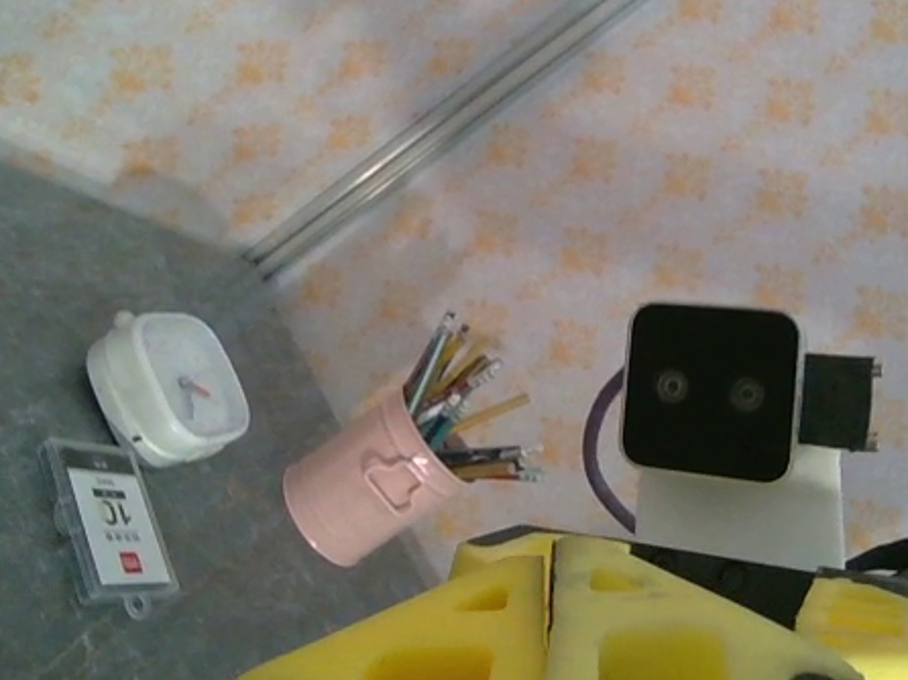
- Say which is nearer to the lens: the white timer or the small white tag. Use a full sentence.
- Measured from the camera, the closer of the white timer and the small white tag is the small white tag.
- What's your best estimate of how long the small white tag is? Use a full sentence.
- Judging from the image, the small white tag is about 3.8 inches long.
